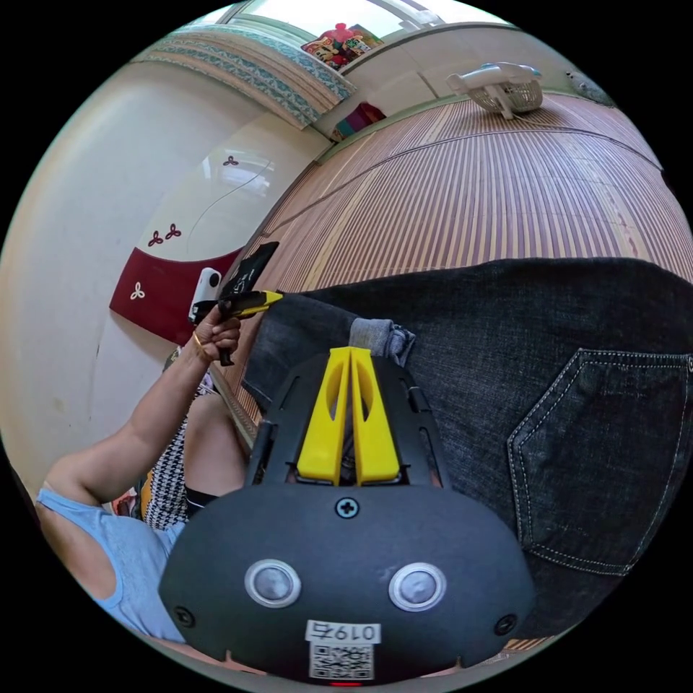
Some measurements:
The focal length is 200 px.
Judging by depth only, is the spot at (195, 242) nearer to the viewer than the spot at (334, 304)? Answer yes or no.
no
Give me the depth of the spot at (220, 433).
723 millimeters
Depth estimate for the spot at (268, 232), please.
1318 millimeters
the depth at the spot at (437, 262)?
267 millimeters
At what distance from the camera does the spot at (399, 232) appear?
345 millimeters
